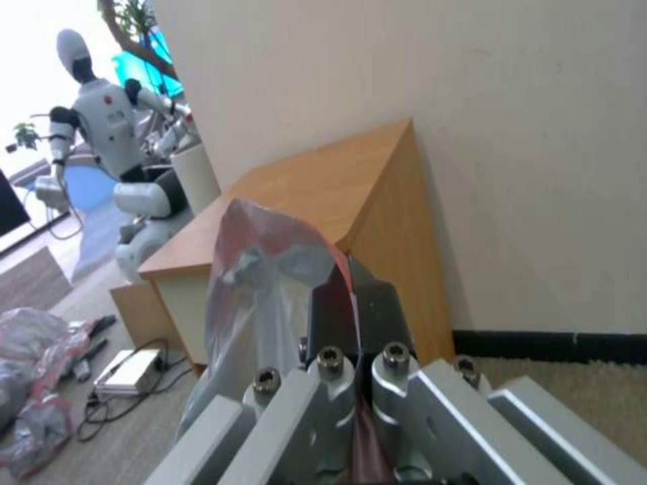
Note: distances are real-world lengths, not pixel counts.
<question>Estimate the distance that separates point (421, 153) and point (474, 328). Round it.</question>
<answer>About 13 inches</answer>
<question>closer to camera: point (421, 153) or point (391, 245)?</question>
<answer>Point (391, 245)</answer>
<question>Of point (151, 178) and point (567, 79), which is a longer way from the camera?</question>
<answer>Point (151, 178)</answer>
<question>How far away does point (474, 328) sit from the point where this was shot? Round it.</question>
<answer>About 29 inches</answer>
<question>I want to know how far point (246, 144) is from the camera. Round it.</question>
<answer>About 31 inches</answer>
<question>is point (617, 204) further away than 10 inches from cam</question>
<answer>Yep</answer>
<question>How long would a straight line from point (151, 178) to point (246, 144) be? Round it.</question>
<answer>About 53 inches</answer>
